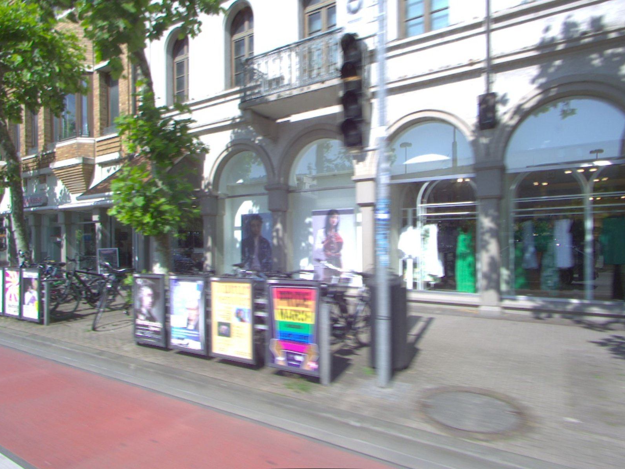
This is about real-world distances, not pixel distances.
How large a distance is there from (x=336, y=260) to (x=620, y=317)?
565 centimetres

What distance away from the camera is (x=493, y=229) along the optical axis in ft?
23.3

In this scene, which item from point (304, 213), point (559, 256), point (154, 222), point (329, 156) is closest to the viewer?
point (154, 222)

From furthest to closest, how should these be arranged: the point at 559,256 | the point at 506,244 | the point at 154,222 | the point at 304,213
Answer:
the point at 304,213 → the point at 506,244 → the point at 559,256 → the point at 154,222

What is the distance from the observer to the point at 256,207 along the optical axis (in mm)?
11416

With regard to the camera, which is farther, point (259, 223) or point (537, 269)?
point (259, 223)

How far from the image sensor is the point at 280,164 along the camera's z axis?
9649mm

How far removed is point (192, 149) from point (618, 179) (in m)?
11.3

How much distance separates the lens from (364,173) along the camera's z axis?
845 centimetres

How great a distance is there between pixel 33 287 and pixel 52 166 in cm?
991

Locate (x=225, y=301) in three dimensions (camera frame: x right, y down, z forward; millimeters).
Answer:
(-1022, 763, 4515)

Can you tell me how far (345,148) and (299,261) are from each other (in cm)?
689

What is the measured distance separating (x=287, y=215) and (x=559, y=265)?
20.1ft

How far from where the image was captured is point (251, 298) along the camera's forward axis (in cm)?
425

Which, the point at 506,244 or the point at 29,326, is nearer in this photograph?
the point at 29,326

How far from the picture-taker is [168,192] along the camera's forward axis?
742 centimetres

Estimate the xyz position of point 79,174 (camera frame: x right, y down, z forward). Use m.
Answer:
(-8.58, -2.12, 14.19)

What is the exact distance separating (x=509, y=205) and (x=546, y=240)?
3.82 ft

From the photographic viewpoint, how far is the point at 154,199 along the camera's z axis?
280 inches

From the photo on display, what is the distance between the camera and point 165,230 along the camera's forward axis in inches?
273

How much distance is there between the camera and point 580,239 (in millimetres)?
7231

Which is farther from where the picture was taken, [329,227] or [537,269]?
[329,227]

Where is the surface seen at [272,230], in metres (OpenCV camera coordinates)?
(-1.01, -0.11, 9.82)
